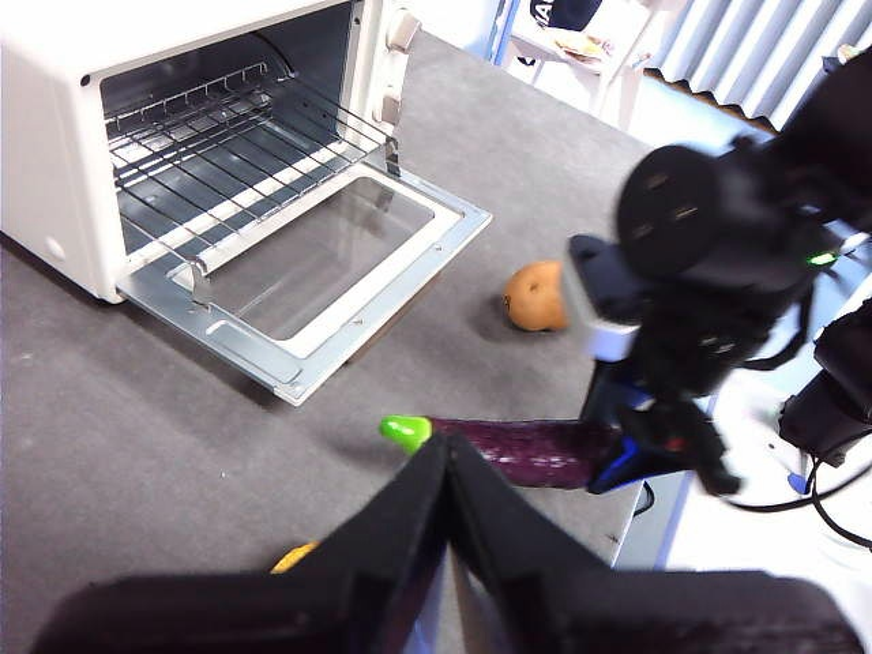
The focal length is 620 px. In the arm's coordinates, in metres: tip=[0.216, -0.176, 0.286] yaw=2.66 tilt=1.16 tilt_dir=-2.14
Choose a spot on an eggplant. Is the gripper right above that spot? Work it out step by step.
Eggplant: pixel (537, 453)
Spot straight below the gripper: below the picture
Error right in the picture ≈ 0.100 m
Error up in the picture ≈ 0.157 m
Picture right, in the arm's axes = (cos(yaw), sin(yaw)) = (cos(2.66), sin(2.66)) = (-0.886, 0.463)
Picture up, in the arm's axes = (-sin(yaw), cos(yaw)) = (-0.463, -0.886)
Move = error right * picture right + error up * picture up = 0.100 * (-0.886, 0.463) + 0.157 * (-0.463, -0.886) = (-0.161, -0.093) m
Goal = tip + move = (0.216, -0.176) + (-0.161, -0.093) = (0.055, -0.269) m
Distance to move = sqrt((-0.161)^2 + (-0.093)^2) = 0.186 m
Lined up (within 0.02 m)? 0.186 >= 0.02, so no
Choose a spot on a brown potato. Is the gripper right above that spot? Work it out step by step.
Brown potato: pixel (532, 293)
Spot straight below the gripper: below the picture
Error right in the picture ≈ 0.121 m
Error up in the picture ≈ 0.335 m
Picture right, in the arm's axes = (cos(yaw), sin(yaw)) = (cos(2.66), sin(2.66)) = (-0.886, 0.463)
Picture up, in the arm's axes = (-sin(yaw), cos(yaw)) = (-0.463, -0.886)
Move = error right * picture right + error up * picture up = 0.121 * (-0.886, 0.463) + 0.335 * (-0.463, -0.886) = (-0.262, -0.241) m
Goal = tip + move = (0.216, -0.176) + (-0.262, -0.241) = (-0.046, -0.417) m
Distance to move = sqrt((-0.262)^2 + (-0.241)^2) = 0.356 m
Lined up (within 0.02 m)? 0.356 >= 0.02, so no
